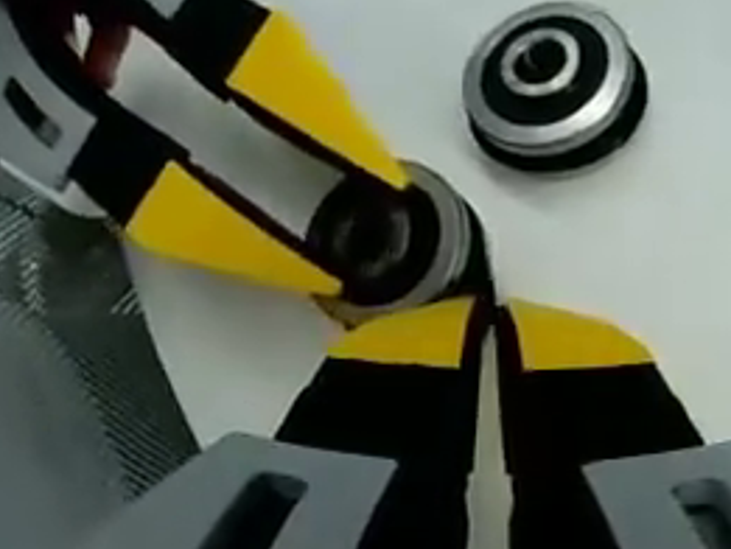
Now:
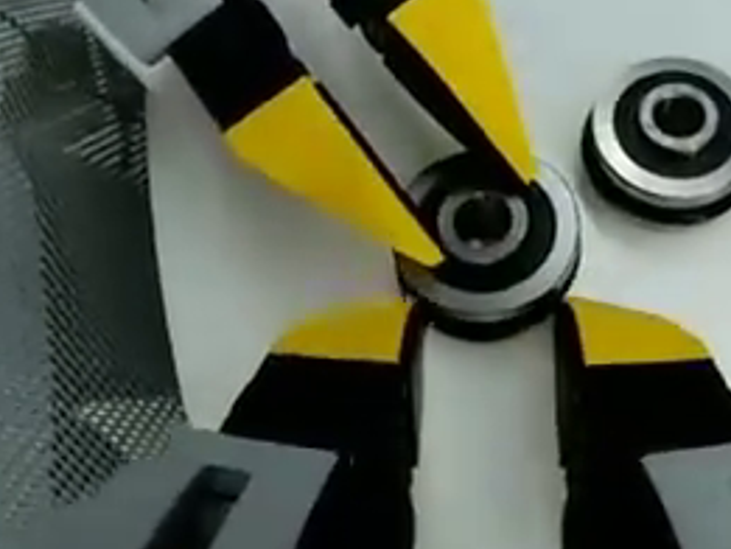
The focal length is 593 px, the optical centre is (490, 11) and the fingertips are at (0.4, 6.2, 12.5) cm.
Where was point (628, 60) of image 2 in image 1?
[486, 29]
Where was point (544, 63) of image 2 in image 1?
[421, 60]
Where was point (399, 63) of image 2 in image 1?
[263, 119]
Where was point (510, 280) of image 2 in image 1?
[408, 285]
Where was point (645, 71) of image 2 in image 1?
[501, 33]
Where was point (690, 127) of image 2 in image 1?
[554, 68]
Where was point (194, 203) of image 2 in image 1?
[175, 308]
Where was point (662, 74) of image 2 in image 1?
[516, 29]
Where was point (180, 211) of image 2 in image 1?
[165, 320]
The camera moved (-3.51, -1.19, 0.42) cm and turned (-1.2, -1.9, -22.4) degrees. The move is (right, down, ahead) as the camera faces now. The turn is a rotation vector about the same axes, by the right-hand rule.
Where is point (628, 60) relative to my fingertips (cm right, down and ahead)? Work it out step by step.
Match in image 1: (486, 29)
Lens distortion: small
Without the rotation = (486, 29) rotated by (1.2, 1.9, 22.4) degrees = (501, 18)
Disparity in x = 501 - 628 = -127 px
Pixels from centre = 501 - 490 = 11 px
Depth = (focal length × move right - pixels from centre × move ahead) / disparity = (593 × (-3.51) - 11 × 0.42) / (-127) = (-2081.43 - 4.62) / (-127) = -2086.05 / (-127) = 16.4 cm
Right of the camera = (x - centre x) × depth / focal length = (628 - 490) × 16.4 / 593 = 3.8 cm
Down from the camera = (y - centre y) × depth / focal length = (60 - 11) × 16.4 / 593 = 1.4 cm
From the fingertips = (right, down, depth) - fingertips = (3.8, 1.4, 16.4) - (0.4, 6.2, 12.5) = (3.4, -4.8, 3.9) cm
Between the fingers? no
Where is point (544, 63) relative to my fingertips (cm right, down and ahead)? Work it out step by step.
Match in image 1: (421, 60)
Lens distortion: small
Without the rotation = (421, 60) rotated by (1.2, 1.9, 22.4) degrees = (429, 22)
Disparity in x = 429 - 544 = -115 px
Pixels from centre = 429 - 490 = -61 px
Depth = (focal length × move right - pixels from centre × move ahead) / disparity = (593 × (-3.51) - (-61) × 0.42) / (-115) = (-2081.43 - (-25.62)) / (-115) = -2055.81 / (-115) = 17.9 cm
Right of the camera = (x - centre x) × depth / focal length = (544 - 490) × 17.9 / 593 = 1.6 cm
Down from the camera = (y - centre y) × depth / focal length = (63 - 11) × 17.9 / 593 = 1.6 cm
From the fingertips = (right, down, depth) - fingertips = (1.6, 1.6, 17.9) - (0.4, 6.2, 12.5) = (1.2, -4.6, 5.4) cm
Between the fingers? no
